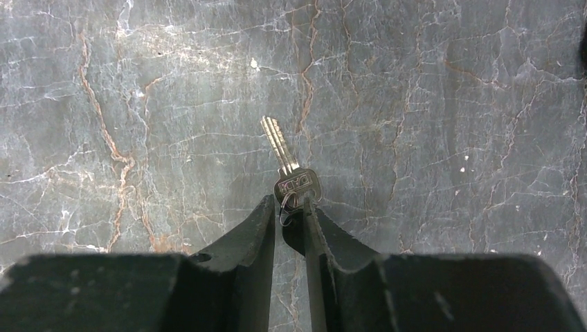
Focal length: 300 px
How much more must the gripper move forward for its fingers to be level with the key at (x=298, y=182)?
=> 13 mm
